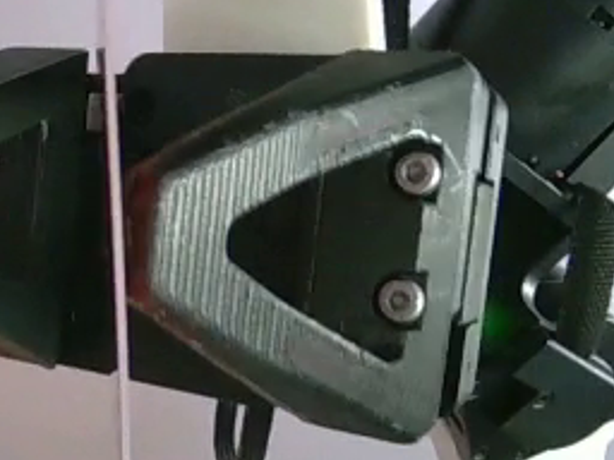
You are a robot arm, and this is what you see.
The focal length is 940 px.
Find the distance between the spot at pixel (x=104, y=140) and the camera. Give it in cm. 19.3
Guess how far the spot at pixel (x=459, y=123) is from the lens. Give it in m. 0.160
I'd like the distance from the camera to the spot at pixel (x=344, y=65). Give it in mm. 154
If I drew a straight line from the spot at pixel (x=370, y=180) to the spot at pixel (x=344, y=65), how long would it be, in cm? 2.0
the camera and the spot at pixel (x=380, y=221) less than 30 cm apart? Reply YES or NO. YES
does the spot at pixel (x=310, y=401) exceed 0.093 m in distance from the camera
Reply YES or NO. YES
